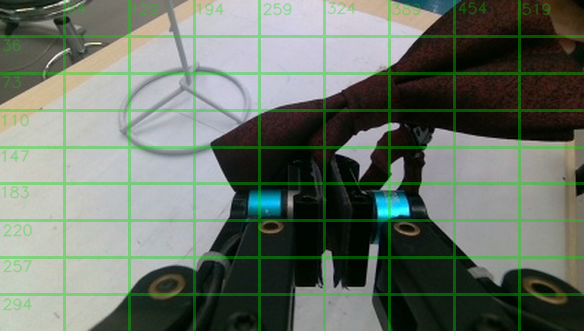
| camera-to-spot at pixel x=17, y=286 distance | 21.4 cm |
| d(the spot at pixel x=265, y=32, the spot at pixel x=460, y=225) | 34.5 cm |
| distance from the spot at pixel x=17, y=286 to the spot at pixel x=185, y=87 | 20.9 cm |
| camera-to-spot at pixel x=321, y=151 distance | 9.2 cm |
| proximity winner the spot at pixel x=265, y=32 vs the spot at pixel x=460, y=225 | The spot at pixel x=460, y=225 |
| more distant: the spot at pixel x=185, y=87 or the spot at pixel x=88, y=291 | The spot at pixel x=185, y=87 |
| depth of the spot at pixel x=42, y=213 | 24.8 cm |
